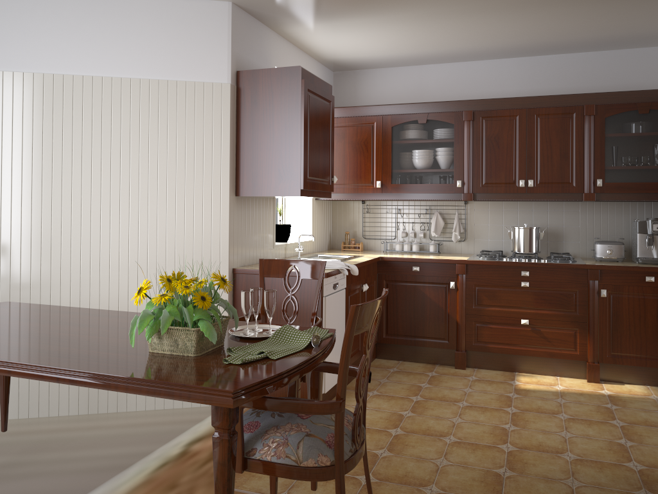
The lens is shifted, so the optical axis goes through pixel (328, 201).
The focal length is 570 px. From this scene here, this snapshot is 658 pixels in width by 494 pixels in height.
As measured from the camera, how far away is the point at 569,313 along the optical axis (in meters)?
4.01

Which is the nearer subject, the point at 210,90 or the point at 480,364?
the point at 210,90

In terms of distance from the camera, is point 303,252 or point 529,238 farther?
point 303,252

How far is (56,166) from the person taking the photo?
10.6 ft

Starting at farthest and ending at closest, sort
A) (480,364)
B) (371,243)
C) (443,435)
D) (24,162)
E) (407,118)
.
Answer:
(371,243) > (407,118) > (480,364) > (24,162) > (443,435)

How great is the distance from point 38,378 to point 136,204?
1.89 meters

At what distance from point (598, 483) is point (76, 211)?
298 centimetres

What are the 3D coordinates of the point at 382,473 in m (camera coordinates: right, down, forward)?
(0.24, 1.22, 2.54)

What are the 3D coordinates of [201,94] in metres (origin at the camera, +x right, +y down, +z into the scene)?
(-0.77, -0.65, 3.42)

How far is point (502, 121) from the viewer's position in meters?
4.29

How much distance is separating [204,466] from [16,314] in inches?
42.7

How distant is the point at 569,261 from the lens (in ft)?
13.4

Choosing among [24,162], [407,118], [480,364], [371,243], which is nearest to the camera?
[24,162]

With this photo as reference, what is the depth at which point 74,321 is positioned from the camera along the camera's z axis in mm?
2125

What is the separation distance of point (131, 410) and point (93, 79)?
194 cm

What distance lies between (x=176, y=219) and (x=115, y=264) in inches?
17.0

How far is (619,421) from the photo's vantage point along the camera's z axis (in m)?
3.19

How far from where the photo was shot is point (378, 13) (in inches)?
144

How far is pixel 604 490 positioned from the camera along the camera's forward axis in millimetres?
2407

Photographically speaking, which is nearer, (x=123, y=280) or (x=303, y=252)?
(x=123, y=280)

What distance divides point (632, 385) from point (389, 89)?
2.97 metres

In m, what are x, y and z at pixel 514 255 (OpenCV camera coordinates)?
(1.41, 0.41, 4.33)

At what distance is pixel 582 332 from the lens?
3969mm
